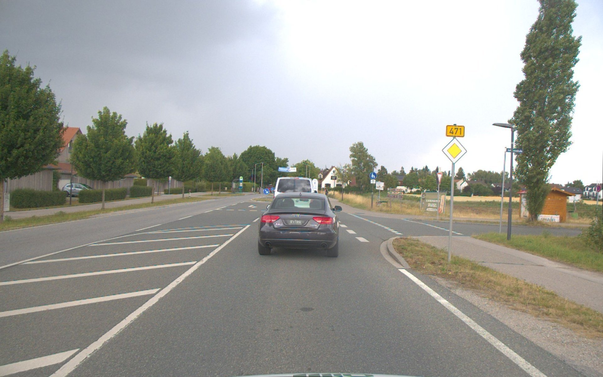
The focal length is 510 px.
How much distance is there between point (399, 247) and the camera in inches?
506

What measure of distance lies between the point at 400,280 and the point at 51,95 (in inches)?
811

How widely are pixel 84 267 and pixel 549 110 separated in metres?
28.1

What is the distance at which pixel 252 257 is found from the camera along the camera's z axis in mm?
11088

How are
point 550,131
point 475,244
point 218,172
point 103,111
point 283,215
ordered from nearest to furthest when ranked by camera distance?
point 283,215, point 475,244, point 550,131, point 103,111, point 218,172

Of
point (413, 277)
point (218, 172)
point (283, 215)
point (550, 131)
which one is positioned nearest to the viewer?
point (413, 277)

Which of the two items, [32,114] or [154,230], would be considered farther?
[32,114]

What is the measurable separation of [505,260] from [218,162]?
68.1m

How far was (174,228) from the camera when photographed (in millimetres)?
18051

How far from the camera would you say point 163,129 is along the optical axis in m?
47.3

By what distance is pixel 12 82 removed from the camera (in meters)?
23.7

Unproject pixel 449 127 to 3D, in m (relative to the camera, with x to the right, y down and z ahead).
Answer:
(3.18, -1.22, 11.27)

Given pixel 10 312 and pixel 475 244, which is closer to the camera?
pixel 10 312

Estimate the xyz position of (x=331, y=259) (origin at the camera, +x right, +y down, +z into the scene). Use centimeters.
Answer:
(54, 151, 1078)

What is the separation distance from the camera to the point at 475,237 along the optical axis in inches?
796

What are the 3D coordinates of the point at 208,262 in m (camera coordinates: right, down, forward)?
(-1.99, 1.48, 10.26)

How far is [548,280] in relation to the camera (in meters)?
10.2

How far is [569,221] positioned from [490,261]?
28.0 m

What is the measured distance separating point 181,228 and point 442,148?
10322 millimetres

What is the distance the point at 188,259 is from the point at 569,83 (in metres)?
26.9

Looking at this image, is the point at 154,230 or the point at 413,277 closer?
the point at 413,277

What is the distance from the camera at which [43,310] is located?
6.18 metres

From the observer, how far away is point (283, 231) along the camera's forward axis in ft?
34.2
